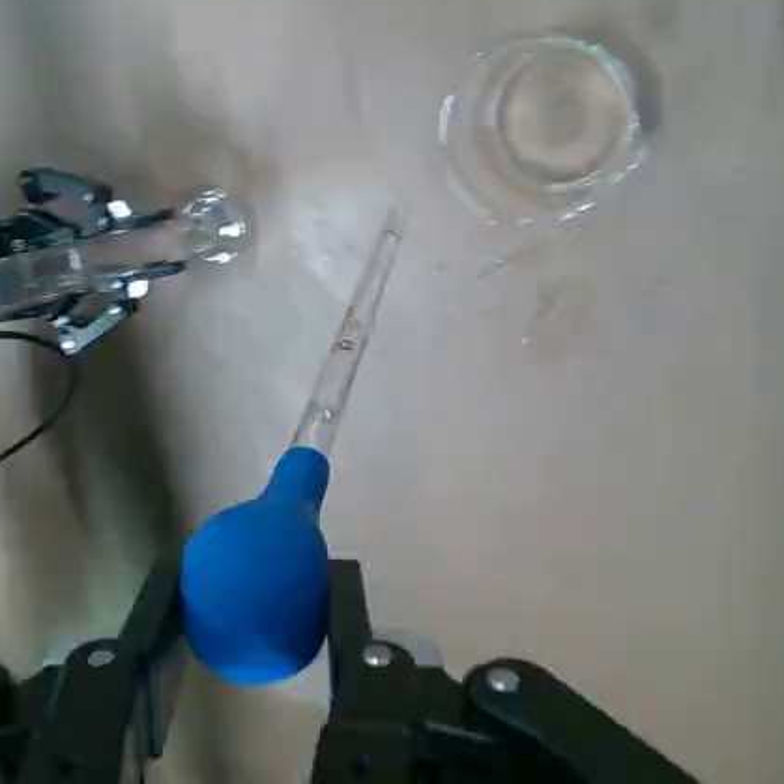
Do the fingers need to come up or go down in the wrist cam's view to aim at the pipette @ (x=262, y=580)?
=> Up
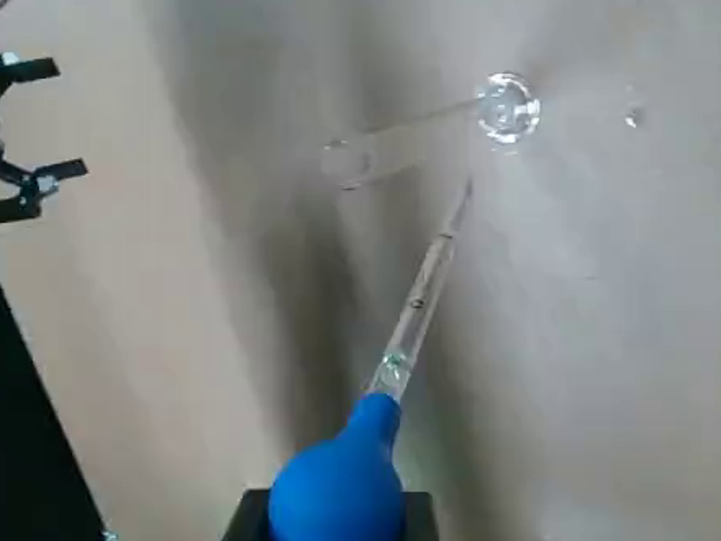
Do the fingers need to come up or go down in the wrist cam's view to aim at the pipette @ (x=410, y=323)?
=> Up
